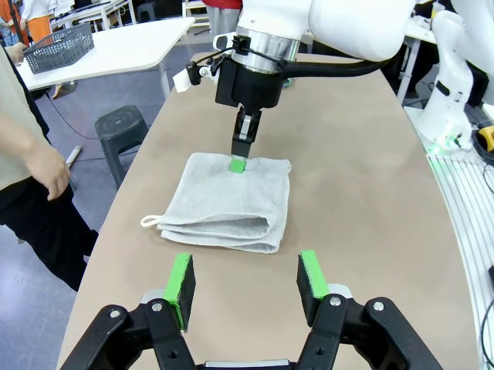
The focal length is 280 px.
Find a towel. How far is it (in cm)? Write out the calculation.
Location: (232, 202)
Edges: (173, 197), (287, 207)
Apparent size = √((287 - 173)² + (207 - 197)²) = 114 px
Actual size ≈ 18.6 cm
Distance from the camera = focal length × actual size / apparent size = 280 × 18.6 / 114 = 45.7 cm
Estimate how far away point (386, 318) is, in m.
0.084
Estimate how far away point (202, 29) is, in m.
3.566
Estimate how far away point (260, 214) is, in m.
0.409
